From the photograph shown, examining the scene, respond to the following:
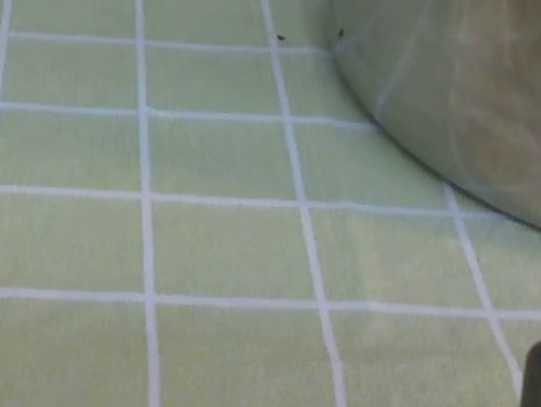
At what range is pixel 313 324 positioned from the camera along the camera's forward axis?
34.8 cm

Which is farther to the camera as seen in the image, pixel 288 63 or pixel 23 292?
pixel 288 63

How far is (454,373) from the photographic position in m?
0.34

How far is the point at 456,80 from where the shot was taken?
0.37 metres

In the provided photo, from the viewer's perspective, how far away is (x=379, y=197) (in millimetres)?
397

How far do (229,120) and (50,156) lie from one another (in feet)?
0.23

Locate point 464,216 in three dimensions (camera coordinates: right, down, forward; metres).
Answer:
(0.065, 0.004, 0.396)

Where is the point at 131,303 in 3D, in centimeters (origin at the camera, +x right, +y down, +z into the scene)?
(-4.2, 3.0, 34.3)

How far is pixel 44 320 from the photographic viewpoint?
333mm

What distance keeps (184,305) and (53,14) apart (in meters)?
0.16

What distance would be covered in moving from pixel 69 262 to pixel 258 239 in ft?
0.20

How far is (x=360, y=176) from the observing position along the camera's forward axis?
40.3 centimetres

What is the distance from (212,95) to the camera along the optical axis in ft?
1.40

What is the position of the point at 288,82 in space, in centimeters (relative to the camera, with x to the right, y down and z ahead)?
(0.7, -4.7, 44.0)

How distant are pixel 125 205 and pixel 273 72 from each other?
99mm

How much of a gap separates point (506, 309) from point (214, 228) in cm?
9.4

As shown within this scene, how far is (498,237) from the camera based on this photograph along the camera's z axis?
1.279 feet

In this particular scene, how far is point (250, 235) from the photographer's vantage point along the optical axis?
373 mm

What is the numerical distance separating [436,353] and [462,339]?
0.035ft

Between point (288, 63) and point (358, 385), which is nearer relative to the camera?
point (358, 385)
